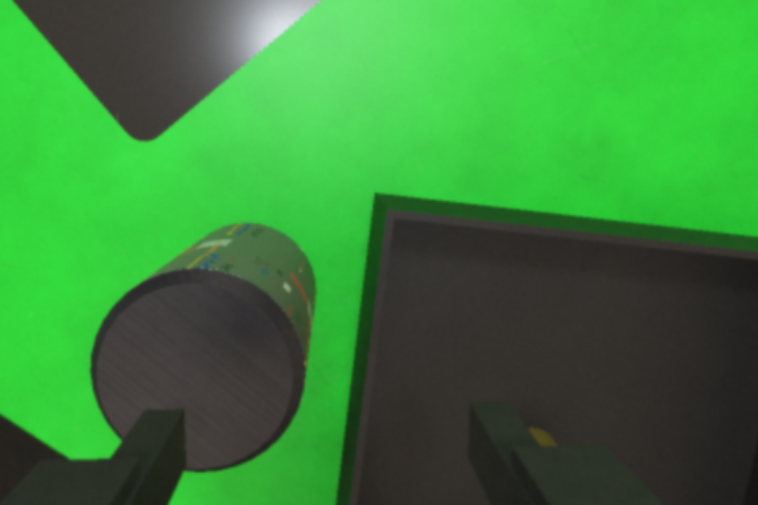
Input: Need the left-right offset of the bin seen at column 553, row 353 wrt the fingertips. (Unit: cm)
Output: 12.5 centimetres to the right
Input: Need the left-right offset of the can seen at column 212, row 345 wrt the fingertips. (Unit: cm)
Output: 3.9 centimetres to the left
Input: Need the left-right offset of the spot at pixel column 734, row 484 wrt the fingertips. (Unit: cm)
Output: 23.5 centimetres to the right
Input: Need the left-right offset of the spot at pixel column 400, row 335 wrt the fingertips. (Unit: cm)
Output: 4.0 centimetres to the right
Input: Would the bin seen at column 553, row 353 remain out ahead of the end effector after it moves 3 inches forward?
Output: yep
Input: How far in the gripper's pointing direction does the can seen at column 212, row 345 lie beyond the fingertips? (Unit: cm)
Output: 3.1 centimetres
